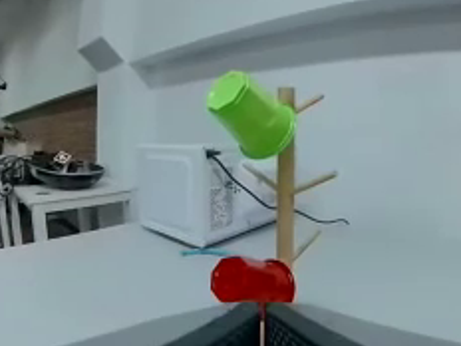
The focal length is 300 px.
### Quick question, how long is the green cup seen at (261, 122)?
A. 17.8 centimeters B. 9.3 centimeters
B. 9.3 centimeters

